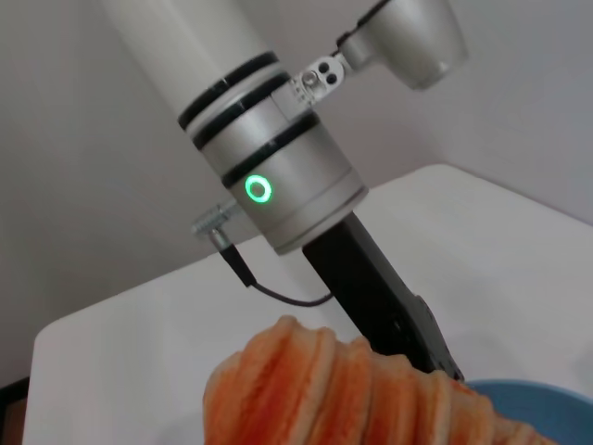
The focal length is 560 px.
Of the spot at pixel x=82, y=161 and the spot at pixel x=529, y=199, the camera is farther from the spot at pixel x=82, y=161.
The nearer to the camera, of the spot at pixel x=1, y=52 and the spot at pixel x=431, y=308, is the spot at pixel x=431, y=308.
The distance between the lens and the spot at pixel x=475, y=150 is 27.6 in.
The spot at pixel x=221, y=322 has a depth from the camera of 23.3 in.
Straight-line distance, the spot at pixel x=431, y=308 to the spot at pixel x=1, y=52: 37.3 in.
